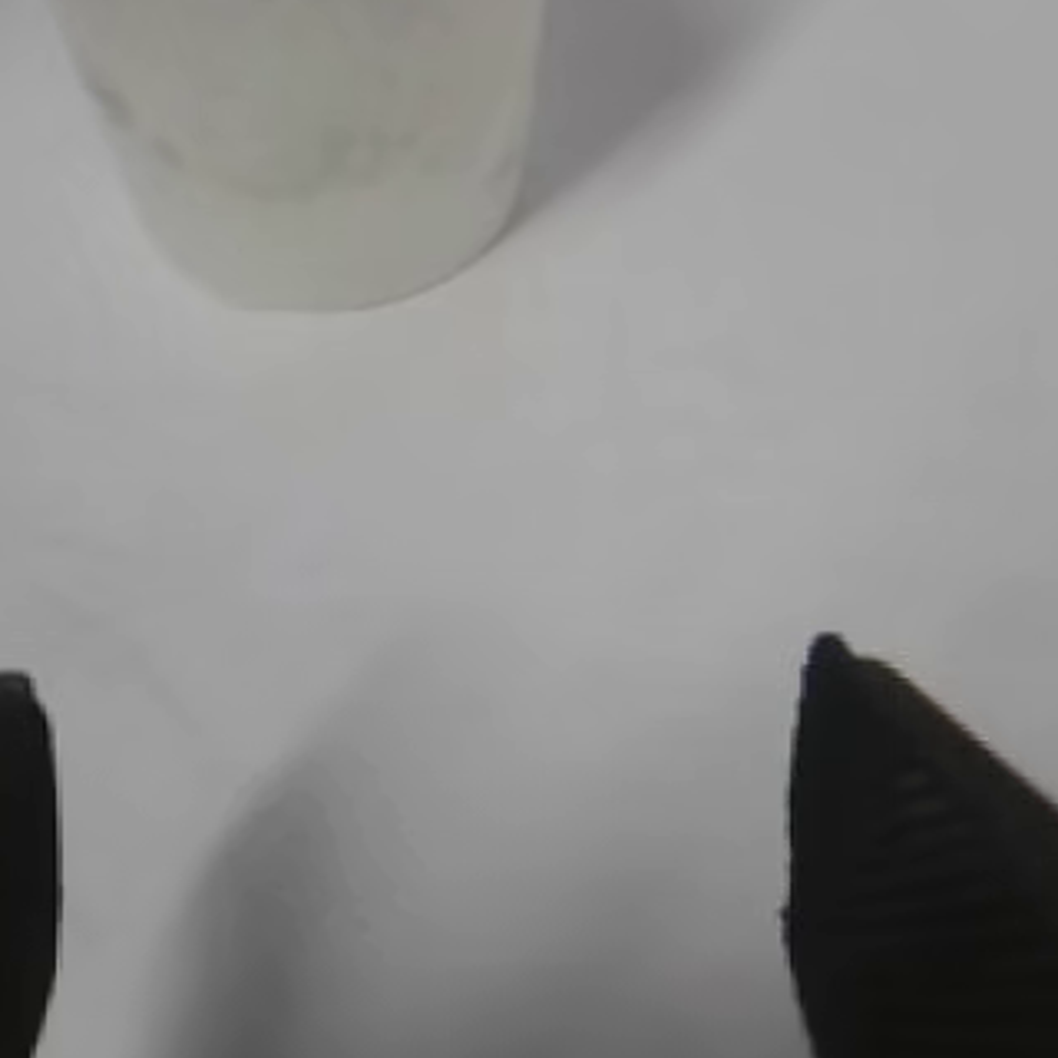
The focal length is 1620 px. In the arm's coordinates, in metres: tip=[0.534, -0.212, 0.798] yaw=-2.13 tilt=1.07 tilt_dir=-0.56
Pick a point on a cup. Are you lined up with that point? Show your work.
Cup: pixel (309, 8)
Where the gripper would land if it went straight down: (420, 991)
Gap right in the image ≈ -0.010 m
Gap up in the image ≈ 0.076 m
Image right, in the arm's axes = (cos(yaw), sin(yaw)) = (cos(-2.13), sin(-2.13)) = (-0.531, -0.848)
Image up, in the arm's axes = (-sin(yaw), cos(yaw)) = (0.848, -0.531)
Move = gap right × image right + gap up × image up = -0.010 × (-0.531, -0.848) + 0.076 × (0.848, -0.531) = (0.070, -0.032) m
Goal = tip + move = (0.534, -0.212) + (0.070, -0.032) = (0.604, -0.244) m
Distance to move = √(0.070² + (-0.032)²) = 0.077 m
Lined up (within 0.02 m)? 0.077 ≥ 0.02, so no
